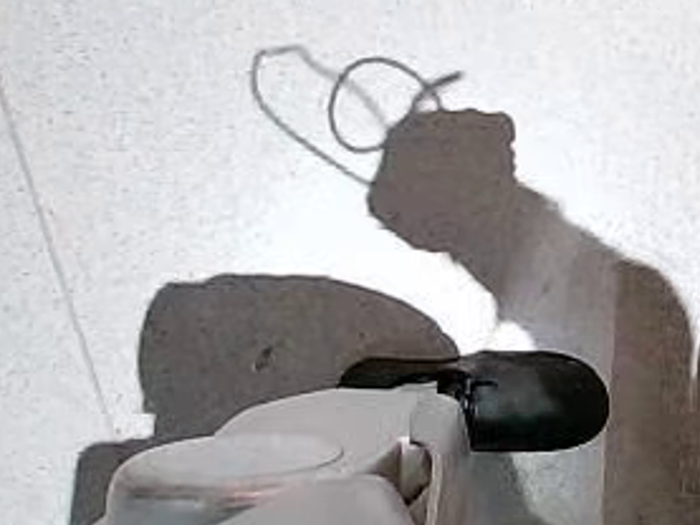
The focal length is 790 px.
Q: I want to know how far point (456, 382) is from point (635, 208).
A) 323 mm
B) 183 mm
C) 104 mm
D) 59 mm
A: B
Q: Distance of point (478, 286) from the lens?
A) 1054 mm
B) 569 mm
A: B
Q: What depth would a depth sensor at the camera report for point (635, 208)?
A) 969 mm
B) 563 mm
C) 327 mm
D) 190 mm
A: B
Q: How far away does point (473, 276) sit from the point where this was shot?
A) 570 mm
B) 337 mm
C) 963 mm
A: A
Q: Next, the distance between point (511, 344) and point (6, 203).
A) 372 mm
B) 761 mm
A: A
